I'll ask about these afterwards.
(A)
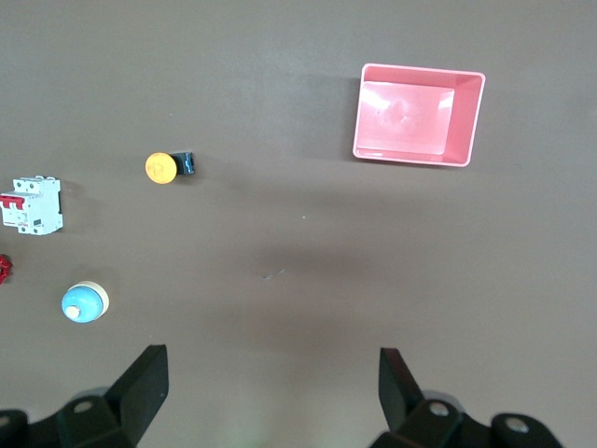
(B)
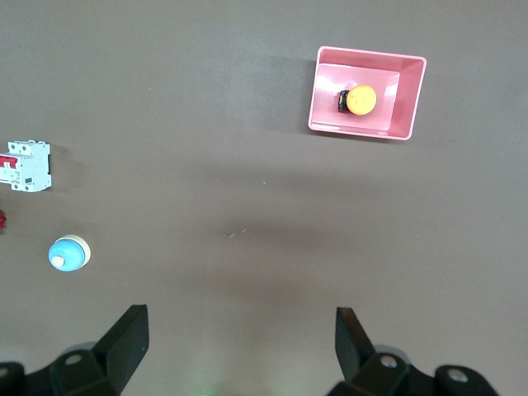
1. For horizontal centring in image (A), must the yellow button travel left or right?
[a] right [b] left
a
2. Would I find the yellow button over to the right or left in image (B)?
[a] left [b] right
b
